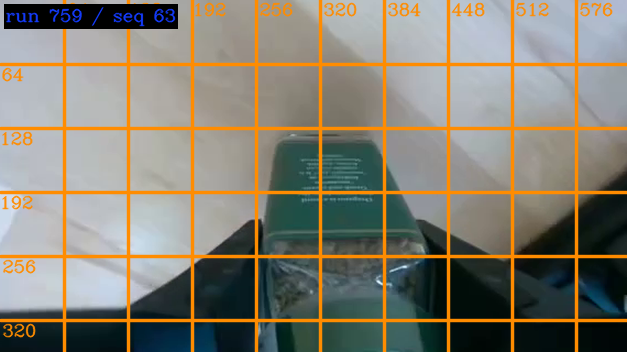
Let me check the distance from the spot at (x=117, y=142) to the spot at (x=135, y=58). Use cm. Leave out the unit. 3.7
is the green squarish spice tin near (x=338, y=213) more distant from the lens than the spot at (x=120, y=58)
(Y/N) N.
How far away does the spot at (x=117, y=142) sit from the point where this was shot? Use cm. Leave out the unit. 15.0
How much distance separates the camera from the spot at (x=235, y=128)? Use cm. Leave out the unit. 14.9
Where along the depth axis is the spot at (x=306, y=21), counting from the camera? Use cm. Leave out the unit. 13.2
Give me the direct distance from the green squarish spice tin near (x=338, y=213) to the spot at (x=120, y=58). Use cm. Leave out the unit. 10.6
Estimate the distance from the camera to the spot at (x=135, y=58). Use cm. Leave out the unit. 13.5
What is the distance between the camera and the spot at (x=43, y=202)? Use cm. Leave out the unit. 16.2
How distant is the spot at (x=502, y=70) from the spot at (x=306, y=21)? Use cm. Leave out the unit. 8.0
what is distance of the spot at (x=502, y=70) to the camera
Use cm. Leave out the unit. 14.2
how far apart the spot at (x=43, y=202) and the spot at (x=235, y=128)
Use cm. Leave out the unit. 9.8
